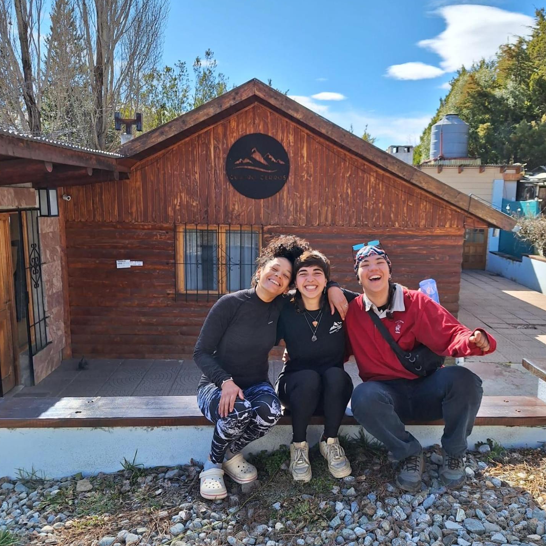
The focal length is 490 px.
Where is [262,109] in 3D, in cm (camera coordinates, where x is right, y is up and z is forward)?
(-15, 238, 714)

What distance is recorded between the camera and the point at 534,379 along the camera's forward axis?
21.8 feet

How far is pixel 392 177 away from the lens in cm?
719

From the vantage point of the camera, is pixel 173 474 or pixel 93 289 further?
pixel 93 289

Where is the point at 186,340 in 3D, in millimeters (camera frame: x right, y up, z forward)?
(-1324, -1044, 7587)

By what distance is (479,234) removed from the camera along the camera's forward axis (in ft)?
54.4

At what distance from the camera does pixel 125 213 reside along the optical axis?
289 inches

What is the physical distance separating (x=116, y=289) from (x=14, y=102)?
27.3 feet

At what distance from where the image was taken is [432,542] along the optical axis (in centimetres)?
244

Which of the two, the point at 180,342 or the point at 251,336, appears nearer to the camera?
the point at 251,336

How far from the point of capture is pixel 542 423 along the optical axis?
10.6 feet

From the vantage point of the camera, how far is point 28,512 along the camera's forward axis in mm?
2743

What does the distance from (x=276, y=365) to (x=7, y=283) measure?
3.76m

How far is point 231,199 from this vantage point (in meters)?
7.31

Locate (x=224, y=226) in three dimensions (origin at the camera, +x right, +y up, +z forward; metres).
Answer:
(-0.72, 0.70, 7.42)

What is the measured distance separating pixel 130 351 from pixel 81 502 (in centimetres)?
491

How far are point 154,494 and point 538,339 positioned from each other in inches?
292

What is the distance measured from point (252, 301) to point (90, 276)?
5203mm

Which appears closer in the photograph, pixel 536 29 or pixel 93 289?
pixel 93 289

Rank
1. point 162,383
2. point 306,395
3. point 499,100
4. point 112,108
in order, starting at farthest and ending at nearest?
point 499,100, point 112,108, point 162,383, point 306,395

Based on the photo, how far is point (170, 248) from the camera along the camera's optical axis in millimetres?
7415

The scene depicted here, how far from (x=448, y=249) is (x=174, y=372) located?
4461 mm

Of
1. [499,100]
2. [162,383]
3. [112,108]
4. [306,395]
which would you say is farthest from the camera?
[499,100]
